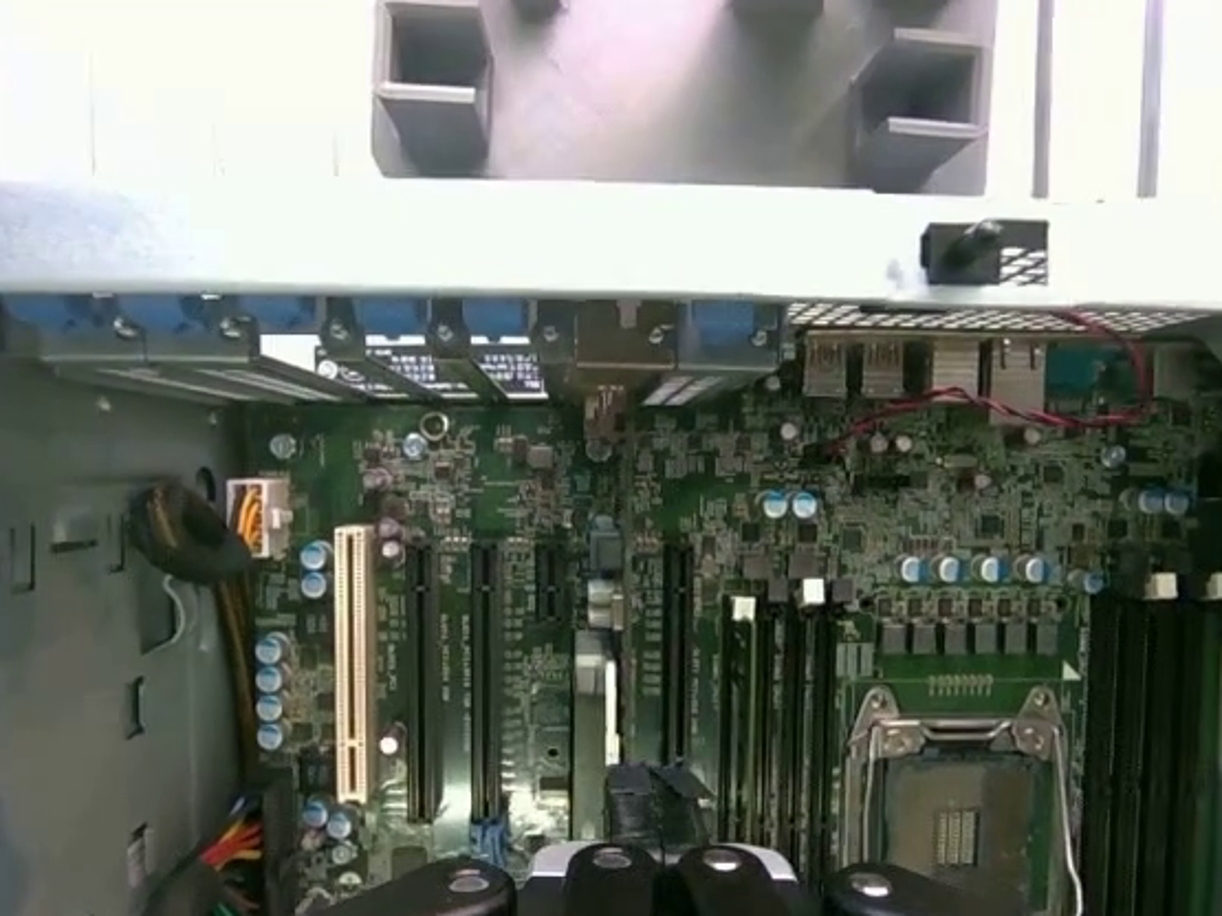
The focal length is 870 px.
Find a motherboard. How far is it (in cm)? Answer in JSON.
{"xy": [804, 600], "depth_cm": 26.6}
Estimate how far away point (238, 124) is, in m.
0.29
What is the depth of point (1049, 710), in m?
0.29
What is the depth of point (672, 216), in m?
0.13
